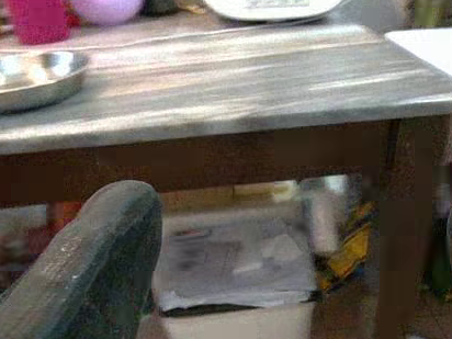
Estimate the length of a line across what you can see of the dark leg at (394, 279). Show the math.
Actual span ≈ 6.9 cm
Edges: (368, 274), (418, 284)
Apparent span = √((418 − 368)² + (284 − 274)²) = 51 px
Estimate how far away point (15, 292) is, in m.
0.063
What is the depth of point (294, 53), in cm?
60.8
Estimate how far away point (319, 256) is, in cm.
102.4
